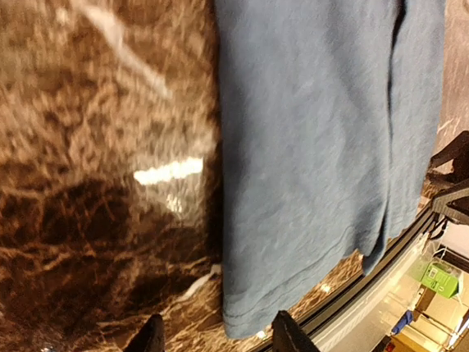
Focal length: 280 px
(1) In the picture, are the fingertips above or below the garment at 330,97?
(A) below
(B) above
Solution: (A)
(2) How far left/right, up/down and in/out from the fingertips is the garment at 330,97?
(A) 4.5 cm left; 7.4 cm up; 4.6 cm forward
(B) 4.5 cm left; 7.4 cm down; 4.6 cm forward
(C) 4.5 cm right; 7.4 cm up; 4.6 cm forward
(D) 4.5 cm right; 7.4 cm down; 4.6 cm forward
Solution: (C)
